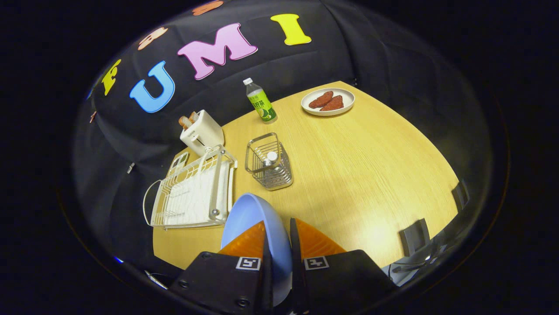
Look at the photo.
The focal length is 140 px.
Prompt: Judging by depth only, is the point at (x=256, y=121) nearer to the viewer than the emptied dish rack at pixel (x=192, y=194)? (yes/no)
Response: no

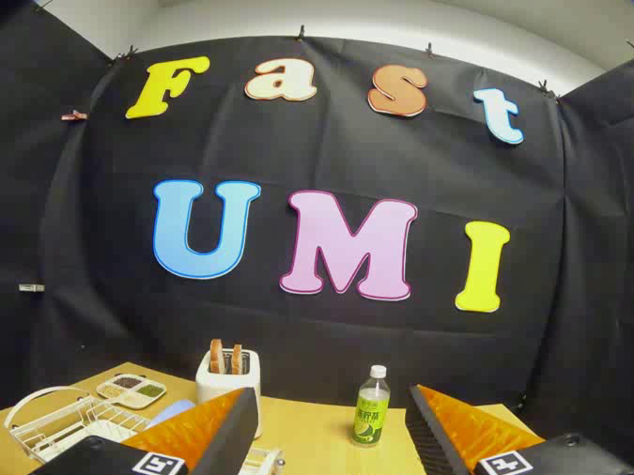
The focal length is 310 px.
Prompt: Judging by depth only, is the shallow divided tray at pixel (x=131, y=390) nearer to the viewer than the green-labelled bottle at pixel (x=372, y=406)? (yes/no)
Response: no

